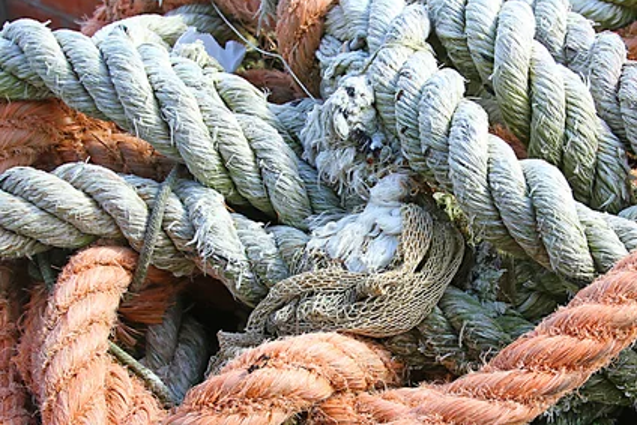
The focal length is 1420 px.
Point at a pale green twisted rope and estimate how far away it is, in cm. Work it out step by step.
Pixel: (484, 162)
Edges: (343, 0), (601, 271)
Apparent size = sqrt((601 - 343)**2 + (271 - 0)**2) = 374 px
Real size ~ 33.7 cm
Distance = focal length * real size / apparent size = 1420 * 33.7 / 374 = 128.0 cm
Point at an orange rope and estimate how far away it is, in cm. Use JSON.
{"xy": [257, 400], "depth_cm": 120.0}
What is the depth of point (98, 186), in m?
1.381
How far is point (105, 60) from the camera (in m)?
1.429
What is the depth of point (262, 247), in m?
1.362
